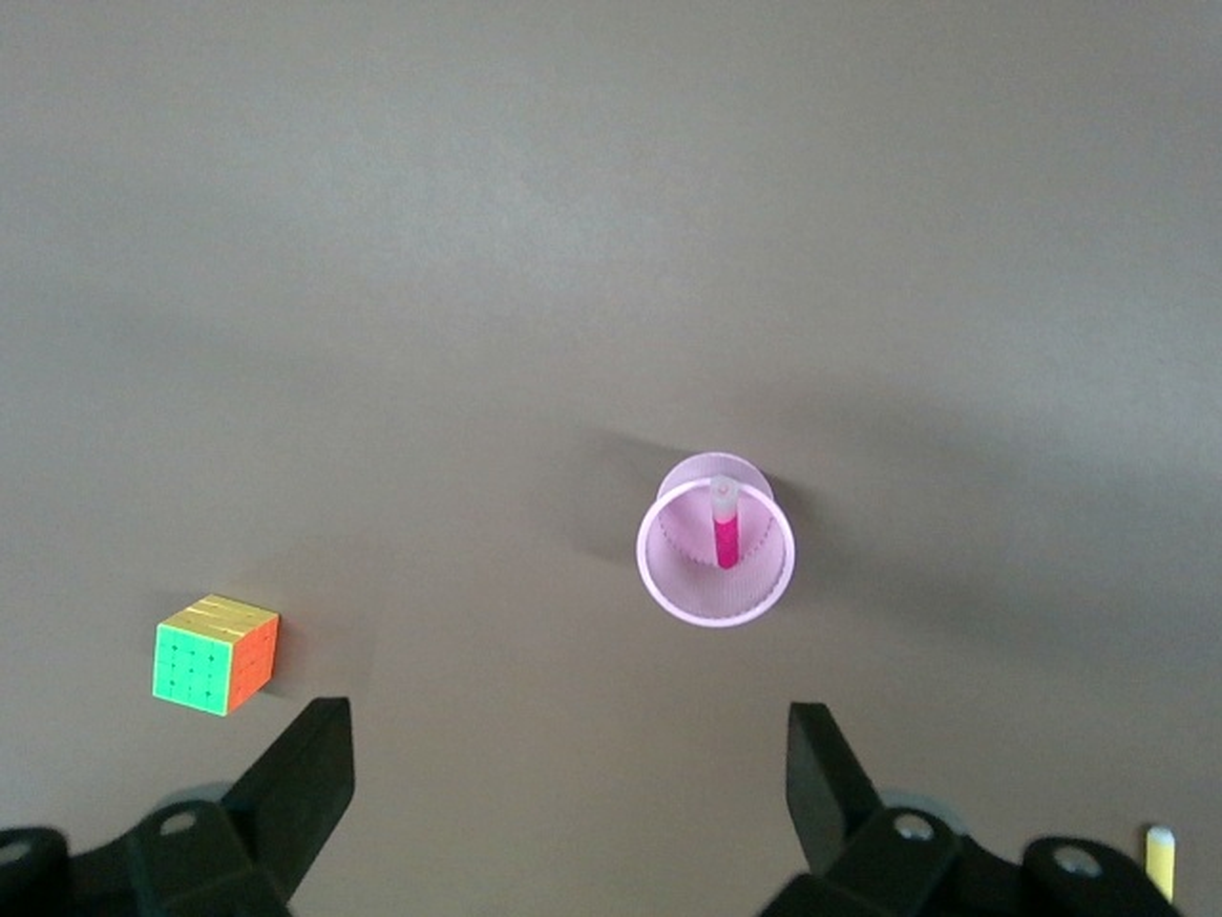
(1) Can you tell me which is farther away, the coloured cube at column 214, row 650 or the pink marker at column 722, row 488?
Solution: coloured cube
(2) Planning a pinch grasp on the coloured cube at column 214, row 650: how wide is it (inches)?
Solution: 3.3
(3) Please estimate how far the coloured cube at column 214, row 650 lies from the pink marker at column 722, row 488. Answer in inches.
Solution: 15.1
